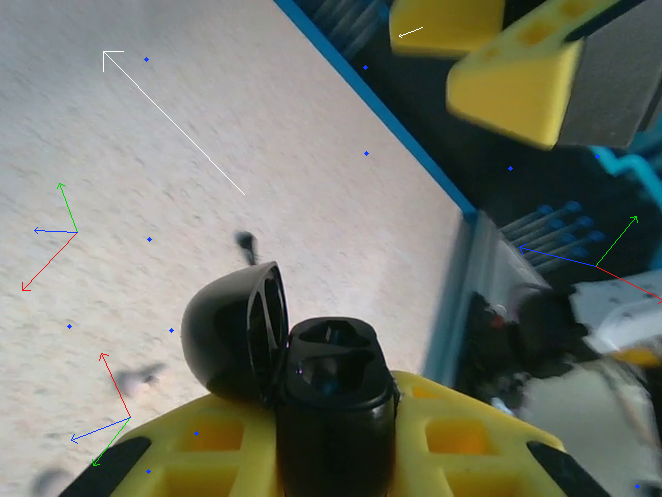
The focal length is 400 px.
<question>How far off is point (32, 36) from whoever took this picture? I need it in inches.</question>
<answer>13.0 inches</answer>
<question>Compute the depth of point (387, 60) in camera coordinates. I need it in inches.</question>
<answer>26.0 inches</answer>
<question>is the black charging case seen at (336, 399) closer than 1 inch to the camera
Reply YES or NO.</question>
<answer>NO</answer>
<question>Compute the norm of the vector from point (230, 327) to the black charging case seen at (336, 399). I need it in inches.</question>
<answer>0.8 inches</answer>
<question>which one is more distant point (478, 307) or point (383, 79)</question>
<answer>Point (383, 79)</answer>
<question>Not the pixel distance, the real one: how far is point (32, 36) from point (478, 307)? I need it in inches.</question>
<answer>23.2 inches</answer>
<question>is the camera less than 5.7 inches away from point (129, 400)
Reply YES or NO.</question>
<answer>NO</answer>
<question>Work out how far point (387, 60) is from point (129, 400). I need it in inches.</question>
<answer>24.1 inches</answer>
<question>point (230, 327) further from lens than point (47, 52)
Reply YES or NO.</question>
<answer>NO</answer>
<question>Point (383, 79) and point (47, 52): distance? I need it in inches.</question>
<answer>19.4 inches</answer>
